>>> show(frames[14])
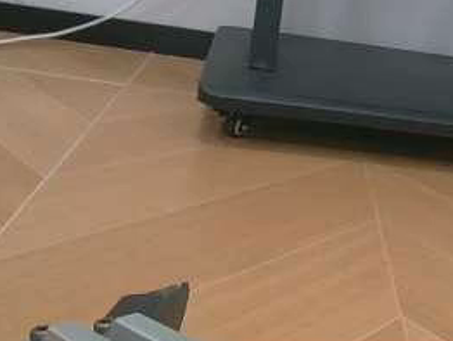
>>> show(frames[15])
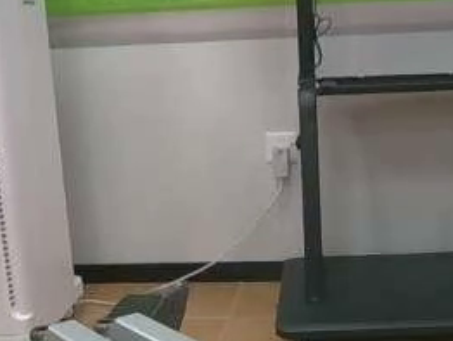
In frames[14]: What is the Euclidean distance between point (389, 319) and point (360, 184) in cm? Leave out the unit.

30.8

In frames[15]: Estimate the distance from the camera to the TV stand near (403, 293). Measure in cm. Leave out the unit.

161.9

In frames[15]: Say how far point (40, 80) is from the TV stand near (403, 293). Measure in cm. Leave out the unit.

99.4

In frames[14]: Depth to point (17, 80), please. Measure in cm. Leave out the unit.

115.6

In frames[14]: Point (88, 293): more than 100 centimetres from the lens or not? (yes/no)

no

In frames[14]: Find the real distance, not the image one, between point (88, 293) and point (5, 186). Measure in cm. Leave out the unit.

23.7

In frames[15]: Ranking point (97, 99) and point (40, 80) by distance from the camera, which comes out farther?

point (97, 99)

